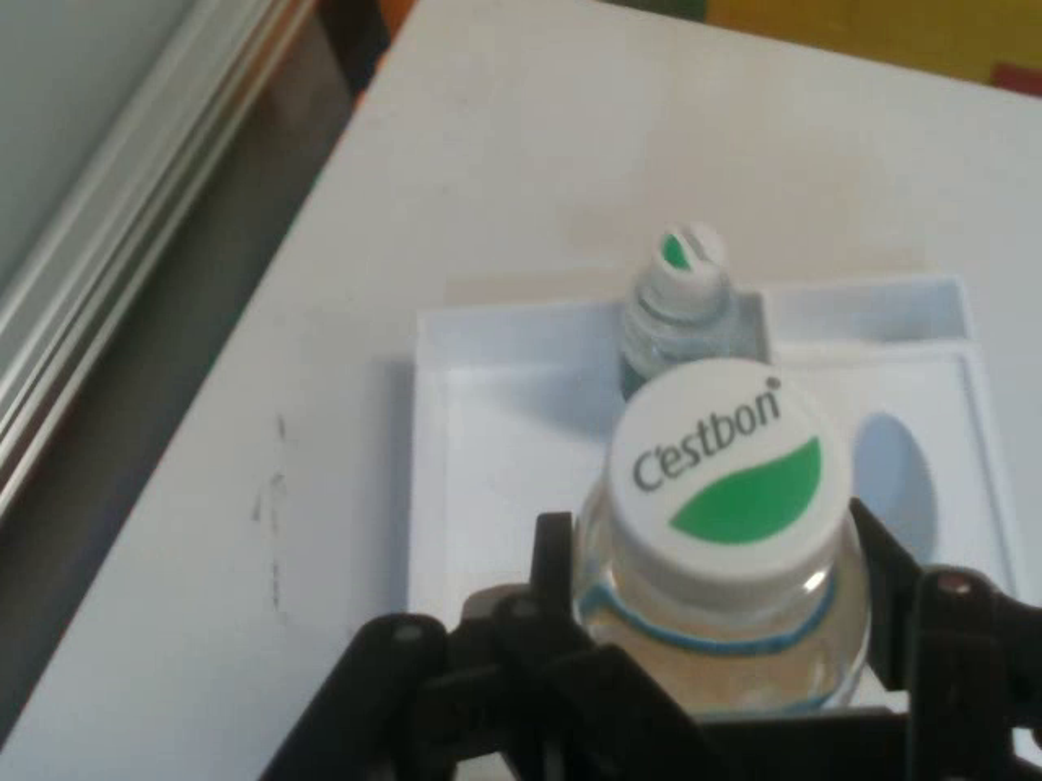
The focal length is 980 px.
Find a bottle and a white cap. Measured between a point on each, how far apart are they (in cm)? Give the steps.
Bottle: at (681, 305), depth ≈ 47.4 cm
White cap: at (728, 471), depth ≈ 14.4 cm
Offset across the image ≈ 7.0 cm
Depth offset = 47.4 − 14.4 = 33.0 cm
Distance = √(offset across the image² + depth offset²) = √(7.0² + 33.0²) = 33.7 cm
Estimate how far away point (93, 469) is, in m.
0.796
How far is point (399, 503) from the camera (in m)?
0.598
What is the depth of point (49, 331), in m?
0.703
